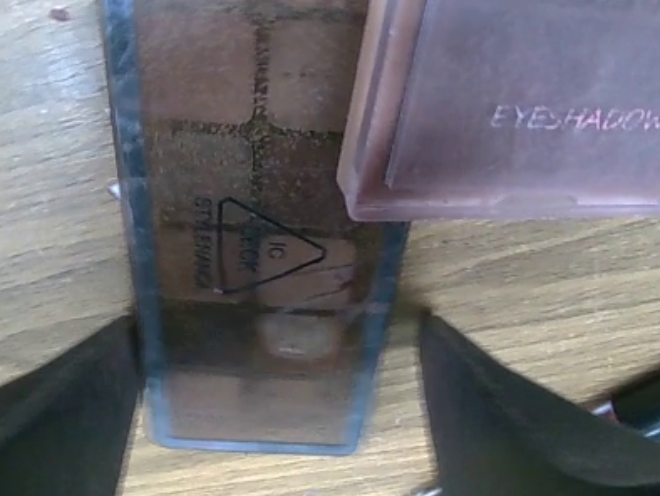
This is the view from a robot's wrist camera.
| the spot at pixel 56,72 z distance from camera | 11.0 cm |
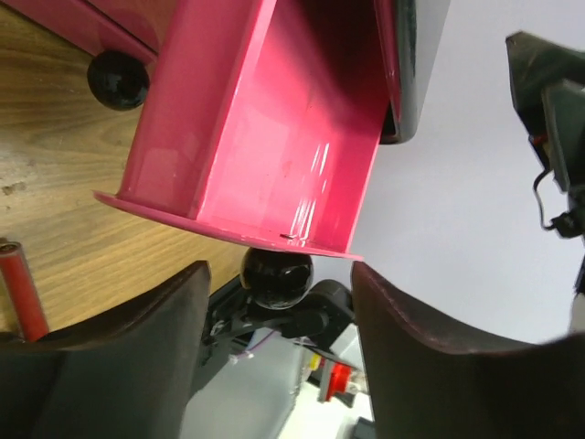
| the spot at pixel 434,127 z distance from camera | 63.3 cm |
